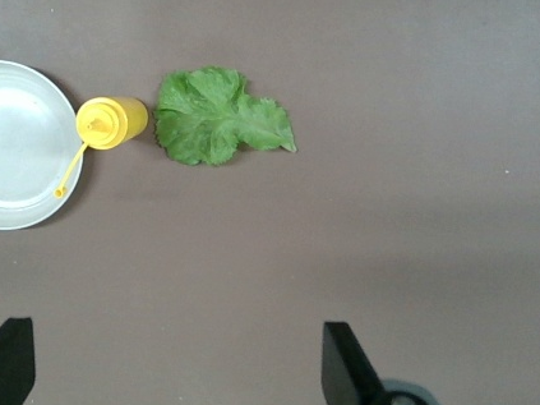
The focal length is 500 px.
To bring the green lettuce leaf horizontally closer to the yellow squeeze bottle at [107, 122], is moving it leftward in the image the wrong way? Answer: no
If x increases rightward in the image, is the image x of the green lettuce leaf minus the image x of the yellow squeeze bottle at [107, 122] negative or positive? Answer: positive
